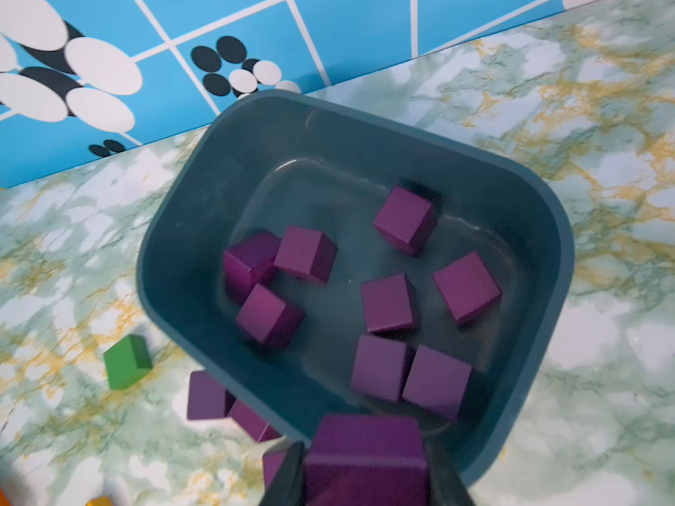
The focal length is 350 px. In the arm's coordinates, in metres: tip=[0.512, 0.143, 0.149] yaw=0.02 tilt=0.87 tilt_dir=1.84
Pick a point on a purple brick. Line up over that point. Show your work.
Purple brick: pixel (307, 251)
Where the gripper would land: (356, 462)
Error right in the picture ≈ -0.063 m
Error up in the picture ≈ 0.105 m
Picture right, in the arm's axes = (cos(yaw), sin(yaw)) = (cos(0.02), sin(0.02)) = (1.000, 0.020)
Picture up, in the arm's axes = (-sin(yaw), cos(yaw)) = (-0.020, 1.000)
Move = error right * picture right + error up * picture up = -0.063 * (1.000, 0.020) + 0.105 * (-0.020, 1.000) = (-0.065, 0.104) m
Target = tip + move = (0.512, 0.143) + (-0.065, 0.104) = (0.447, 0.247) m
Distance to move = sqrt((-0.065)^2 + 0.104^2) = 0.123 m
Already lined up (within 0.02 m)? 0.123 >= 0.02, so no
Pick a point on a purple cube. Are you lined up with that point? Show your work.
Purple cube: pixel (466, 284)
Where the gripper would land: (356, 462)
Error right in the picture ≈ 0.035 m
Error up in the picture ≈ 0.074 m
Picture right, in the arm's axes = (cos(yaw), sin(yaw)) = (cos(0.02), sin(0.02)) = (1.000, 0.020)
Picture up, in the arm's axes = (-sin(yaw), cos(yaw)) = (-0.020, 1.000)
Move = error right * picture right + error up * picture up = 0.035 * (1.000, 0.020) + 0.074 * (-0.020, 1.000) = (0.034, 0.075) m
Target = tip + move = (0.512, 0.143) + (0.034, 0.075) = (0.546, 0.218) m
Distance to move = sqrt(0.034^2 + 0.075^2) = 0.082 m
Lined up (within 0.02 m)? 0.082 >= 0.02, so no
